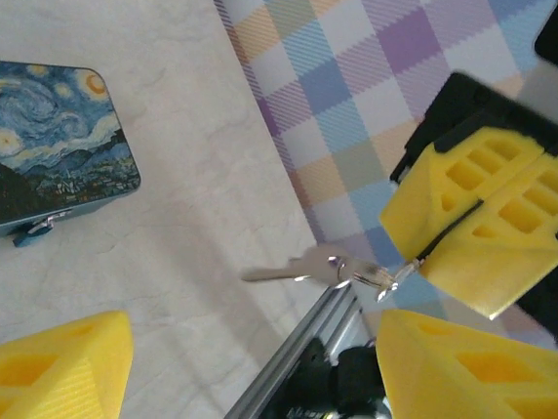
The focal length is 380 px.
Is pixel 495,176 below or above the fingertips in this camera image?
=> Pixel 495,176 appears above the fingertips in the camera image.
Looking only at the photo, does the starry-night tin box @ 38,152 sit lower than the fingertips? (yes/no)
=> No.
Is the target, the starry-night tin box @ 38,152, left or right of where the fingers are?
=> That's left.
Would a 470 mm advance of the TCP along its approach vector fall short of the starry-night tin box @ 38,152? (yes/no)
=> No.
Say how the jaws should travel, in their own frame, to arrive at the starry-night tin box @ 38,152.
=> The gripper should go 168 mm to the left, 36 mm down and 214 mm forward.
